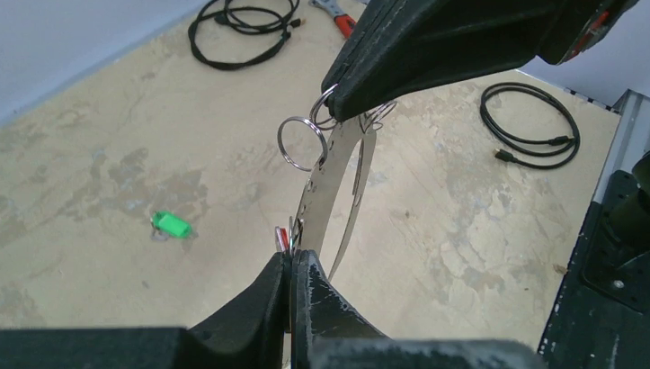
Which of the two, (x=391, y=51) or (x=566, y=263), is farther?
(x=566, y=263)

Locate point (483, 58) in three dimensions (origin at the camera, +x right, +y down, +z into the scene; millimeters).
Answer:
(58, -46, 144)

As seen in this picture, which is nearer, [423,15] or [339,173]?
[423,15]

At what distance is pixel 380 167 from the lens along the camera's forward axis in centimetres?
52.3

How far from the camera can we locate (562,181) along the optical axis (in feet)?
1.745

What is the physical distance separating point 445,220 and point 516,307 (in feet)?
0.404

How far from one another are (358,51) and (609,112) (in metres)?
0.670

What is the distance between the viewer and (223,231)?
449 millimetres

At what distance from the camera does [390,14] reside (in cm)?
12.0

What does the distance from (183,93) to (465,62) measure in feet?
1.705

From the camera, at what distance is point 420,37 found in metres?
0.124

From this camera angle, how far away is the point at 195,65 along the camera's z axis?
2.030 ft

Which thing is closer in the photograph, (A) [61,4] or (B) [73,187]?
(B) [73,187]

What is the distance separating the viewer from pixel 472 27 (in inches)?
4.95

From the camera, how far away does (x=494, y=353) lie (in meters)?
0.033

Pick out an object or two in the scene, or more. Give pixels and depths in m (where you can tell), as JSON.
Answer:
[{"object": "green tag", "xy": [172, 225], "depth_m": 0.442}, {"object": "keyring", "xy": [320, 136]}, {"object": "red key tag", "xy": [280, 237]}]

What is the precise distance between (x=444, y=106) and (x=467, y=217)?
0.652ft

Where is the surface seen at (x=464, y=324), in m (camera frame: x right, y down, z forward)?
(0.148, 0.148, 0.408)
